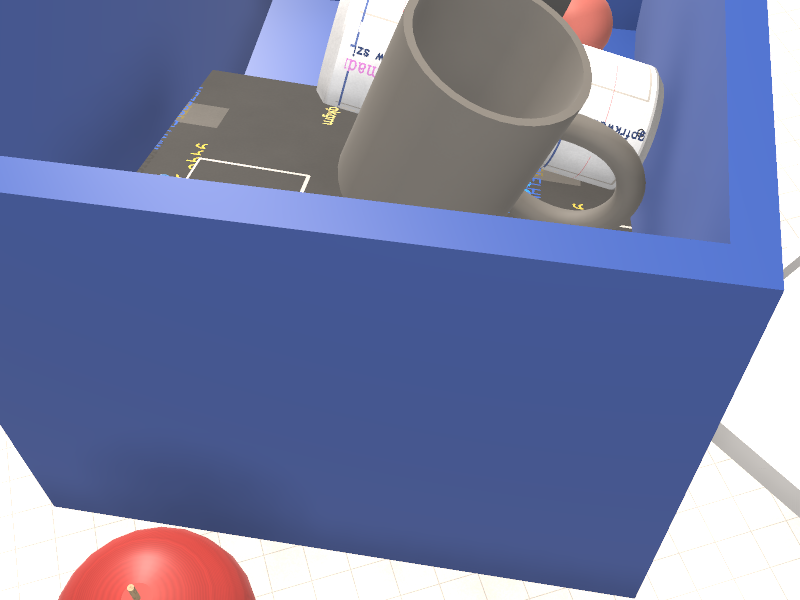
How far from the camera would you say the mug located at (x=467, y=141) is? about 324 mm
How far from the camera would you say the point at (x=446, y=509) is? about 400 mm
How far from the camera would you say the point at (x=554, y=514) is? about 388 mm
How far from the camera would you say the point at (x=223, y=531) is? about 457 mm
How far from the camera would you say the point at (x=191, y=163) is? about 417 mm
How far from the camera would you say the point at (x=359, y=81) is? about 402 mm
Where along the depth axis is the point at (x=665, y=31), counting from the camera? about 485 mm
